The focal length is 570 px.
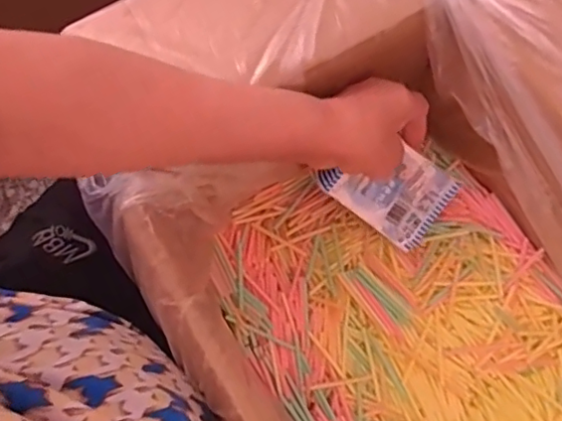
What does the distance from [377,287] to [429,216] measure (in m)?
0.077

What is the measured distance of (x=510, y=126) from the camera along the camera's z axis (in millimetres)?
398

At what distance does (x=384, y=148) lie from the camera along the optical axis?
0.395 m

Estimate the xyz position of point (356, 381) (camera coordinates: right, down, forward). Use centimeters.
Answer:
(6.4, 14.5, 48.5)

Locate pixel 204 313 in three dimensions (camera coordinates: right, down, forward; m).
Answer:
(-0.048, 0.064, 0.357)

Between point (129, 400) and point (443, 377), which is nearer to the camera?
point (129, 400)

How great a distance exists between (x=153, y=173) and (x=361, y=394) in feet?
0.844

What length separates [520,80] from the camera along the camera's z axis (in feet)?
1.218

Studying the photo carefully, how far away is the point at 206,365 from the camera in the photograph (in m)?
0.344

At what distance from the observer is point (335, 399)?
1.590ft

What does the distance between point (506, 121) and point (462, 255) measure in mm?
145

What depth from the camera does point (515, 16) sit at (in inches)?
14.72

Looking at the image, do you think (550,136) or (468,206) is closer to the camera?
(550,136)

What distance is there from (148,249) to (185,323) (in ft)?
0.170

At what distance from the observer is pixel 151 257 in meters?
0.362

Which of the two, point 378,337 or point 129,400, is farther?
point 378,337

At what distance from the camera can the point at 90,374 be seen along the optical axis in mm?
319

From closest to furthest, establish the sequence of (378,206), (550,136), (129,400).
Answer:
(129,400), (550,136), (378,206)

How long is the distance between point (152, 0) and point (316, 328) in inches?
11.67

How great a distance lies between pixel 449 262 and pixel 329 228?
4.30 inches

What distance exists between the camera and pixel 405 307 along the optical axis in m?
0.498

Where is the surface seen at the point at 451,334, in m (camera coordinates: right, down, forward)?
(0.145, 0.106, 0.490)

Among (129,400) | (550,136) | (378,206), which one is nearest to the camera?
(129,400)
